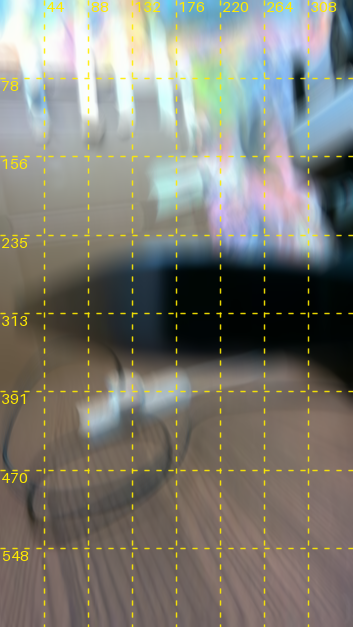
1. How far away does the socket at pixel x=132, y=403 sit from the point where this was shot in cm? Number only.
52
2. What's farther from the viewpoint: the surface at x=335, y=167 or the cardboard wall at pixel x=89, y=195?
cardboard wall at pixel x=89, y=195
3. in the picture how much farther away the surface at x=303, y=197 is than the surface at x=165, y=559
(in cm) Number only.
100
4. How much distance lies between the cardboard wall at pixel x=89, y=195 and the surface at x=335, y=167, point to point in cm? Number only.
93
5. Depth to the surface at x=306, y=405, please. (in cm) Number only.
48
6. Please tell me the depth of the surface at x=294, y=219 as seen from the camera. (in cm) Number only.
123
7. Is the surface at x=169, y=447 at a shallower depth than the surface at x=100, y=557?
no
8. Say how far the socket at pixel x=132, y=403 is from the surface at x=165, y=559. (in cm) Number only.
28
